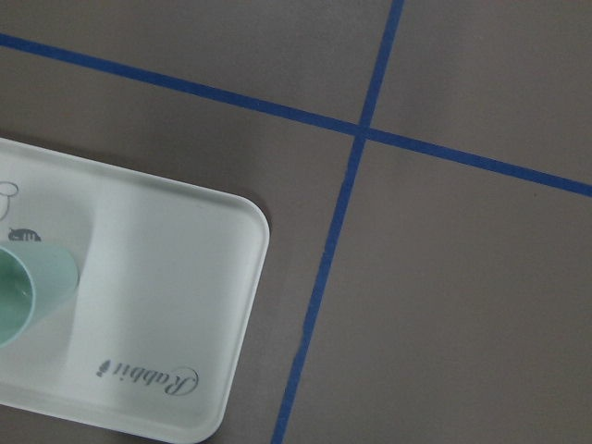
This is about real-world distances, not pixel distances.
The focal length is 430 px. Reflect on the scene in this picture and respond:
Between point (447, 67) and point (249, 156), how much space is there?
0.189 metres

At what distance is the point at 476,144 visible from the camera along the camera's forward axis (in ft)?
1.234

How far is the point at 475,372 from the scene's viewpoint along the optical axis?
0.389 m

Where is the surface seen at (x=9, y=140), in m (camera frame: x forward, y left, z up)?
(0.362, 0.244, 0.068)

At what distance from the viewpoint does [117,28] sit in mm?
360

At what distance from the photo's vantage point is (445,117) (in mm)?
374

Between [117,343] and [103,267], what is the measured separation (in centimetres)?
6.8

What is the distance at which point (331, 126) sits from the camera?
0.371m

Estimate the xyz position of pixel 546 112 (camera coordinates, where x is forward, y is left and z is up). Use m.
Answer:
(0.376, -0.221, 0.096)

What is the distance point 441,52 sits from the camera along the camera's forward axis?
1.215 ft

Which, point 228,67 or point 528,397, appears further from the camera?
point 528,397

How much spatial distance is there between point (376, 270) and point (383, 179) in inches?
3.18

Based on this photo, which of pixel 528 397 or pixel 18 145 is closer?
pixel 18 145

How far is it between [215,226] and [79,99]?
0.517ft

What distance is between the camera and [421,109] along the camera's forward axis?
0.373m

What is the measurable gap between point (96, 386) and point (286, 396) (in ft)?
0.549

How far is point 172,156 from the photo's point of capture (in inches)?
14.49

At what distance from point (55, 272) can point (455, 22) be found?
15.54 inches

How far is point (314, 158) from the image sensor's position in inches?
14.66

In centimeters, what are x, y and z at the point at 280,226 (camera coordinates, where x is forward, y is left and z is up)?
(37.5, 1.4, -0.5)

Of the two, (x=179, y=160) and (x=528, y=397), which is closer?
(x=179, y=160)
